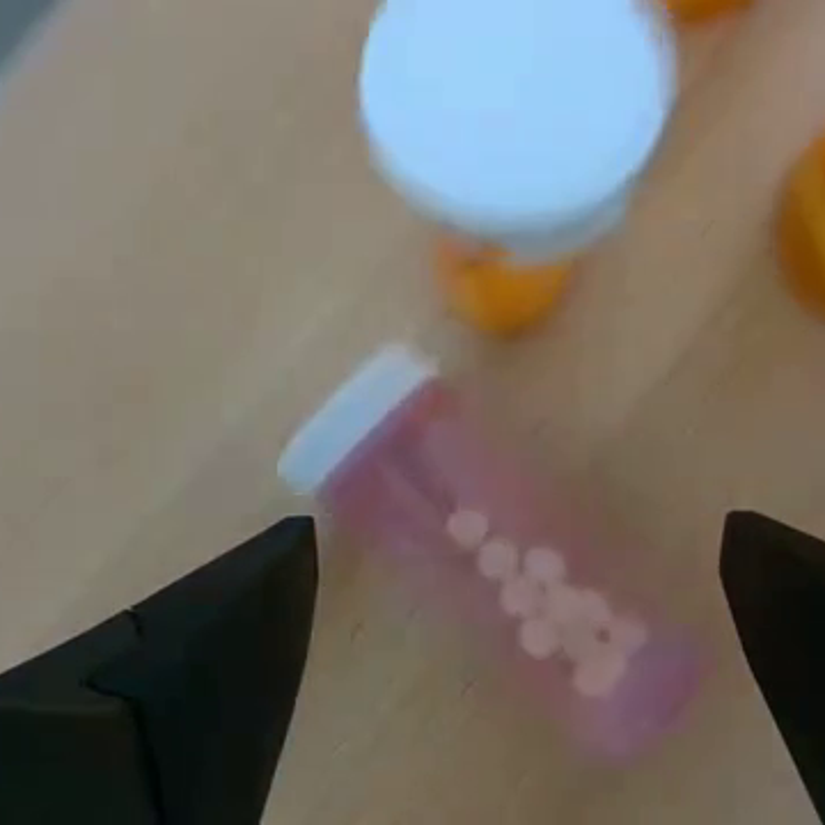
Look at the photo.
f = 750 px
The white cap at (399, 370) is the target; the vertical direction the pink bottle at (491, 548) needs to travel in the image is up.
In image coordinates, the gripper lies on the following side of the white cap at (399, 370): right.
